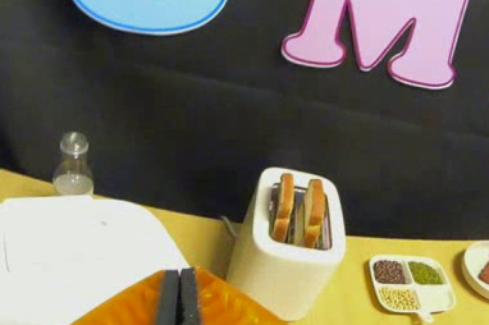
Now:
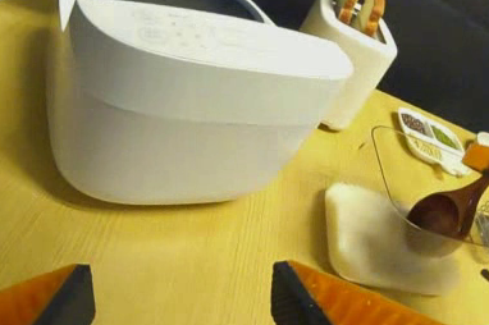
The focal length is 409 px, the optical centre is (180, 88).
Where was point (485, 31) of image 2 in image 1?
[461, 134]
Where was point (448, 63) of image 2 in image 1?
[426, 180]
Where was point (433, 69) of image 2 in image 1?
[410, 193]
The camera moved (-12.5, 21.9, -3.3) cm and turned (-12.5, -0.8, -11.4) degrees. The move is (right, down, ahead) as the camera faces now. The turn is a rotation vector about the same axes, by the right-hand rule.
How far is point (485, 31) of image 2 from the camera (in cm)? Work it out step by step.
Same point in image 1: (461, 134)
Lens distortion: too large to triangulate
Estimated depth ≈ 73.2 cm
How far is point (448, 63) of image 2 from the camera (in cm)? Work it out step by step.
Same point in image 1: (426, 180)
Lens distortion: too large to triangulate
Estimated depth ≈ 79.1 cm
